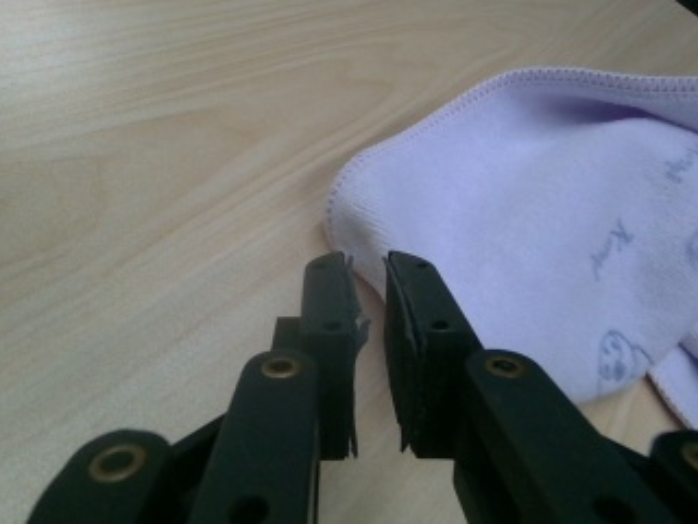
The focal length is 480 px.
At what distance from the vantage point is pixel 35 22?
16.4cm

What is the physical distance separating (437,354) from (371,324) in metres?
0.08

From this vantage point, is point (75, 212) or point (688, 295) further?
point (688, 295)

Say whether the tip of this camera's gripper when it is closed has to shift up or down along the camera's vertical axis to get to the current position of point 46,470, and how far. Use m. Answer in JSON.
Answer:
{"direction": "down", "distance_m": 0.039}

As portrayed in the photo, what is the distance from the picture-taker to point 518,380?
0.07 meters

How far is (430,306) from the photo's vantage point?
0.08m

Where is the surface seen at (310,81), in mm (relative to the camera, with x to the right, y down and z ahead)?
(-17, -78, 205)

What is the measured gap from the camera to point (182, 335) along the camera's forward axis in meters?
0.13

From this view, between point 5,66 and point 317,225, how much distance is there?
0.383 ft

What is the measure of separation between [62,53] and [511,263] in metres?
0.18

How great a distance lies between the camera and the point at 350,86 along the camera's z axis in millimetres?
214

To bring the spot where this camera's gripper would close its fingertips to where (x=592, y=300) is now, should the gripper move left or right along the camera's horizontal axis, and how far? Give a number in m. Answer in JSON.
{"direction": "right", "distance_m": 0.083}

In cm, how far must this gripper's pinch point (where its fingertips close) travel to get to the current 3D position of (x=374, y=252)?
2.3

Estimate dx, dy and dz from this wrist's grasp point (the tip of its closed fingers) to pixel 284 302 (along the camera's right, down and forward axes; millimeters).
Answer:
(-23, 5, 32)

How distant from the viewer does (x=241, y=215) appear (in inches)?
6.12

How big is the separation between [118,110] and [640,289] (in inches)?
7.75

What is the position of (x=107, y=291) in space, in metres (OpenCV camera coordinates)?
(-0.066, 0.008, 0.126)

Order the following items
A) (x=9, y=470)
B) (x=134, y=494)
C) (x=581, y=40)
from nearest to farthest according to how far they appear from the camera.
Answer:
(x=134, y=494) < (x=9, y=470) < (x=581, y=40)

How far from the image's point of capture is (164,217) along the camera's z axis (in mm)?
144

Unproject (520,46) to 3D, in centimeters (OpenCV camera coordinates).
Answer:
(10.8, -13.6, 30.5)

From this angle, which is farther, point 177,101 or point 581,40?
point 581,40

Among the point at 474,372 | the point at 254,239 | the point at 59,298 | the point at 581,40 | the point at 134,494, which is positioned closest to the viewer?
the point at 134,494

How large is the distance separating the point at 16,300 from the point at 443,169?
0.14m

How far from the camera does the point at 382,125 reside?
20.8cm

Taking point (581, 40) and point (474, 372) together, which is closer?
point (474, 372)

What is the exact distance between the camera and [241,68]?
0.19 meters

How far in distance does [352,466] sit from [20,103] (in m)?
0.15
